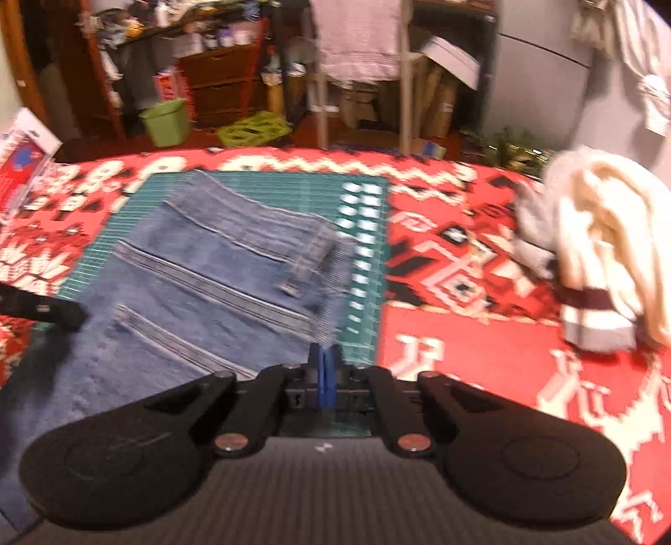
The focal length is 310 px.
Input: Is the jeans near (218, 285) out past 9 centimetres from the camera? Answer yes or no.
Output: yes
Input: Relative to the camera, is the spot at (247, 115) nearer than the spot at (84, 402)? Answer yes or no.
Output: no
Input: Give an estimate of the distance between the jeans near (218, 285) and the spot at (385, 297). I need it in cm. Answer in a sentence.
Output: The distance is about 11.2 centimetres.
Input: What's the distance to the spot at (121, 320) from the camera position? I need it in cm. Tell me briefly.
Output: Roughly 17.6 centimetres.
